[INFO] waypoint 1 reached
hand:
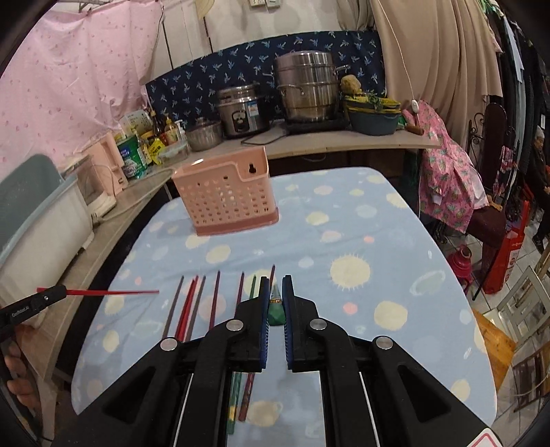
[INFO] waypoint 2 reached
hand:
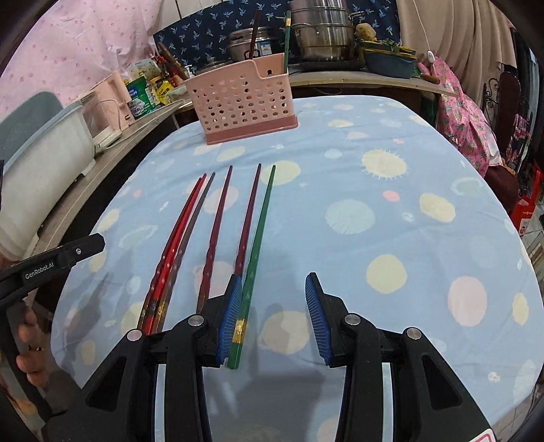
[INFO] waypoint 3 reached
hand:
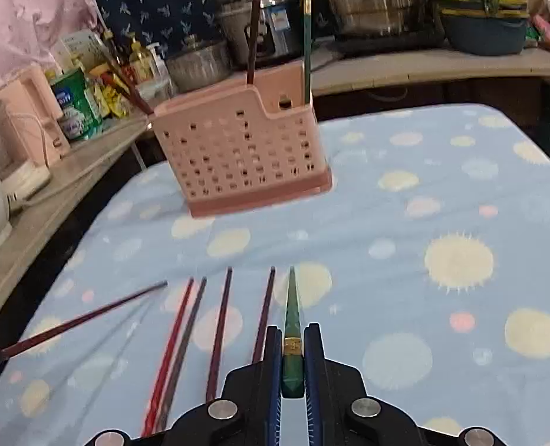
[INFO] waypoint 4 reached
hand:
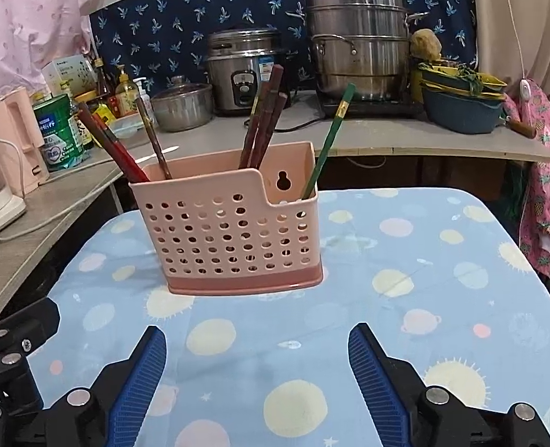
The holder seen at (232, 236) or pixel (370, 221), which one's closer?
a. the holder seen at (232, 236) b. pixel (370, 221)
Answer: a. the holder seen at (232, 236)
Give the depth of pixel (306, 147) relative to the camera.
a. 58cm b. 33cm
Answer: b. 33cm
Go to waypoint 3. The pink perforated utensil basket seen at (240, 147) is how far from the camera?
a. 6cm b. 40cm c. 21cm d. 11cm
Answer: b. 40cm
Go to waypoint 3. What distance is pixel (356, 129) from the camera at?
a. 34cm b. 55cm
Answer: b. 55cm
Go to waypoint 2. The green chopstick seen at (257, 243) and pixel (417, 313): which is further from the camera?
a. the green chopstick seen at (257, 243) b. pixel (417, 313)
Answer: a. the green chopstick seen at (257, 243)
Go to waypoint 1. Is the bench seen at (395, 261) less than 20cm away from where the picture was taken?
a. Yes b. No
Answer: b. No
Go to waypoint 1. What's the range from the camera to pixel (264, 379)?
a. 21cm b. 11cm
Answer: a. 21cm
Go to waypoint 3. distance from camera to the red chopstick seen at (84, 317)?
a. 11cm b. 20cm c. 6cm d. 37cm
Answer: d. 37cm
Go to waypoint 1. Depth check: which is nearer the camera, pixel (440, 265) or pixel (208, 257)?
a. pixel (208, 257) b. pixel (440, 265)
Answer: b. pixel (440, 265)
